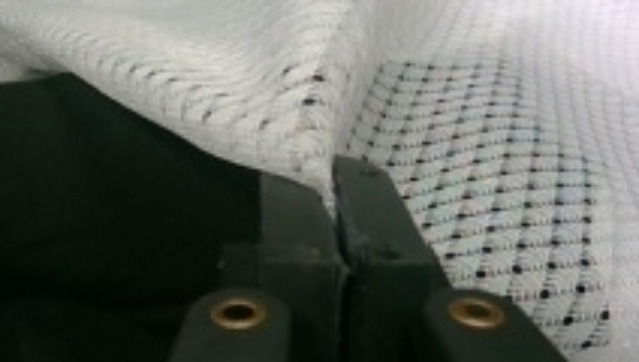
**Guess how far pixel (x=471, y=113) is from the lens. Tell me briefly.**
Approximately 25.7 centimeters.

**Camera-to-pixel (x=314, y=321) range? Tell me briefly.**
Around 8.6 centimeters.

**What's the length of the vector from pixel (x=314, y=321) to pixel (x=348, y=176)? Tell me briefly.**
Estimated: 4.1 centimeters.

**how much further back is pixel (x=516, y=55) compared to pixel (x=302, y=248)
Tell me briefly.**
About 19.1 centimeters.

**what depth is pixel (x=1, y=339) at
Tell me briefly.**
Approximately 18.5 centimeters.

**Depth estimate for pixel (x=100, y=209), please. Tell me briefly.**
It's 18.3 centimeters away.

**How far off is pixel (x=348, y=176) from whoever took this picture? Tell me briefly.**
Depth: 12.1 centimeters.

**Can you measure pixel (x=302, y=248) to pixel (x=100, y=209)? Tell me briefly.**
Best guess: 11.2 centimeters.

